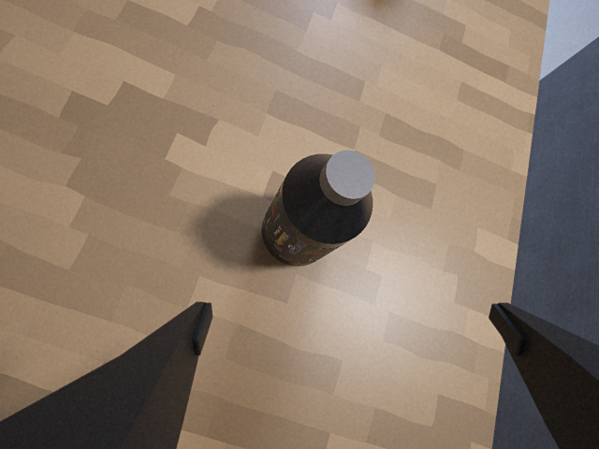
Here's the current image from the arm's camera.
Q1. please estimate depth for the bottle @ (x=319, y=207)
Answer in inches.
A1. about 9.3 inches

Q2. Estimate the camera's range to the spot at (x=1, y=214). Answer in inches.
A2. about 11.6 inches

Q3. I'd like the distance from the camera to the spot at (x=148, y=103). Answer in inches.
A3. about 13.6 inches

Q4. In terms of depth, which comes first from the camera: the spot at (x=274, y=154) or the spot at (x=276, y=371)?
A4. the spot at (x=276, y=371)

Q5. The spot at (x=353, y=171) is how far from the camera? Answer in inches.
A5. about 8.7 inches

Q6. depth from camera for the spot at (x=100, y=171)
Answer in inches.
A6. about 12.6 inches

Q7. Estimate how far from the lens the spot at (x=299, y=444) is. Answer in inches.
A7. about 11.9 inches

